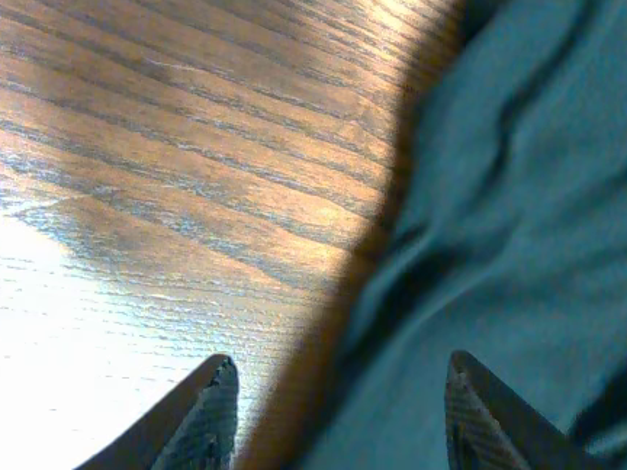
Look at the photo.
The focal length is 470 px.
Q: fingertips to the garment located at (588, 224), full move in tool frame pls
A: 14.2 cm to the right, 4.8 cm down, 15.8 cm forward
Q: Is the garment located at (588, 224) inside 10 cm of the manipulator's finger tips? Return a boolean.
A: false
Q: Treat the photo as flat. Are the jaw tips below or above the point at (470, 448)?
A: above
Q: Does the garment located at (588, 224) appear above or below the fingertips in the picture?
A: above
